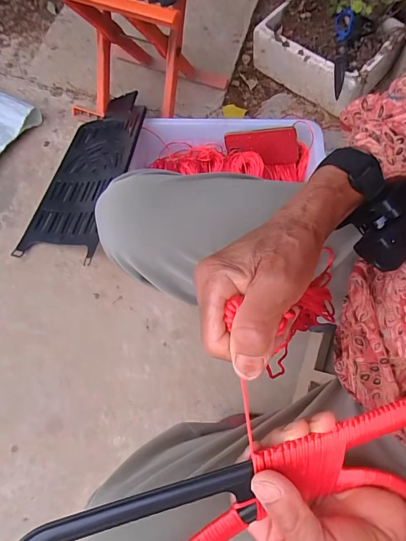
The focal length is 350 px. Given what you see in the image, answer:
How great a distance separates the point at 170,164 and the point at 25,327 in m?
0.450

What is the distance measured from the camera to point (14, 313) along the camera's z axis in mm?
761

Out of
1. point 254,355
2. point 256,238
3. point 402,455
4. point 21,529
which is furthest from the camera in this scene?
point 21,529

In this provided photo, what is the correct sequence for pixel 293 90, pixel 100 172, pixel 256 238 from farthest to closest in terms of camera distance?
1. pixel 293 90
2. pixel 100 172
3. pixel 256 238

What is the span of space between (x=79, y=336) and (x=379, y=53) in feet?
3.036

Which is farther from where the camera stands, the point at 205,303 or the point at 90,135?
the point at 90,135

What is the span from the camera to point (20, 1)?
3.746ft

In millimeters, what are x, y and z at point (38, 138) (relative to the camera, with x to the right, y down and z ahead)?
(-406, -328, 938)

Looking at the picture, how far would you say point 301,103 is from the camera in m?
0.922

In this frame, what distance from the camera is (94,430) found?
67.3 centimetres

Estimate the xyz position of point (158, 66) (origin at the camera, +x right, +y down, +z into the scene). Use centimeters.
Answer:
(-11.2, -53.9, 97.1)

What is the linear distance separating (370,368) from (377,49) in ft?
2.807

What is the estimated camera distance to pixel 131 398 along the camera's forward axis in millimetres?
681

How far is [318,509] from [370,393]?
0.115 meters

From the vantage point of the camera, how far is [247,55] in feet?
3.280

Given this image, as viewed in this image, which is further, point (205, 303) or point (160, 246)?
point (160, 246)

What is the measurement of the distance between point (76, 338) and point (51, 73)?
2.476ft

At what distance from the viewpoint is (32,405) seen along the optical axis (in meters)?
0.694

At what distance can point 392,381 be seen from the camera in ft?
0.908

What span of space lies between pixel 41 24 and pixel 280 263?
4.189ft

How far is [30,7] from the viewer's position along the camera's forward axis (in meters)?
1.150

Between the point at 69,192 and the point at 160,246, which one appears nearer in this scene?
the point at 160,246

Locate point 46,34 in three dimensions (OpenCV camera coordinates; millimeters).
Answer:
(-448, -687, 1103)
